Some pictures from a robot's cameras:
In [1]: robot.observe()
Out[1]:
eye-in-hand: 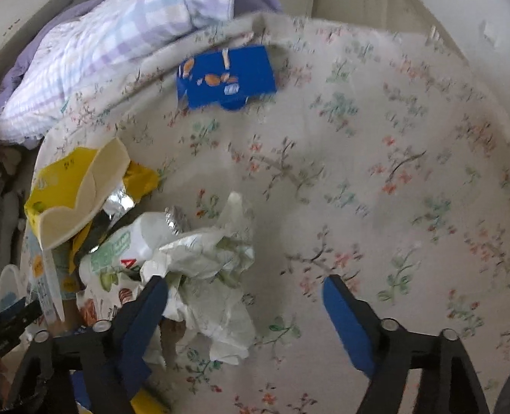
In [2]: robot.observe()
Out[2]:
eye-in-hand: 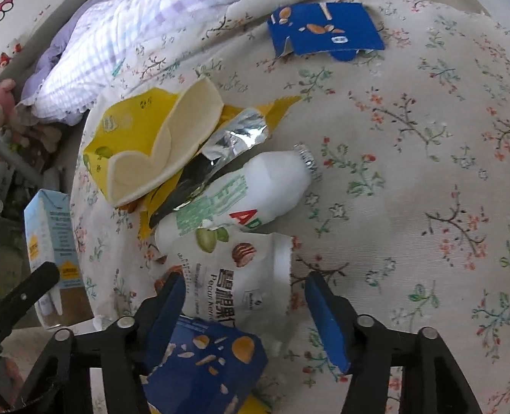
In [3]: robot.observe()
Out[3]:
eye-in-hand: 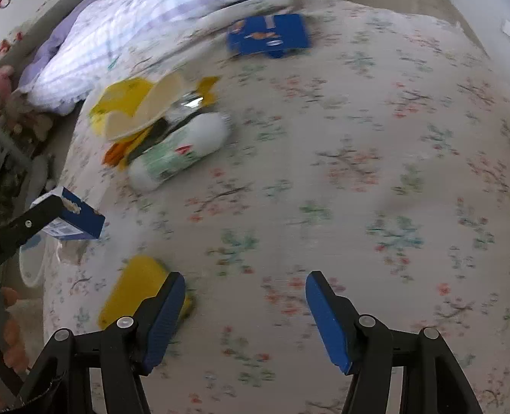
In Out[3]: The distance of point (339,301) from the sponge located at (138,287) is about 0.147m.
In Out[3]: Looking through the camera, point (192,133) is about 0.192m away.
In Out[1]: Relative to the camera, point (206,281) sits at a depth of 0.133m.
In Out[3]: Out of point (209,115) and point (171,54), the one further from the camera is point (171,54).
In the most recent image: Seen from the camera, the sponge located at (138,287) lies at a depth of 0.159m.
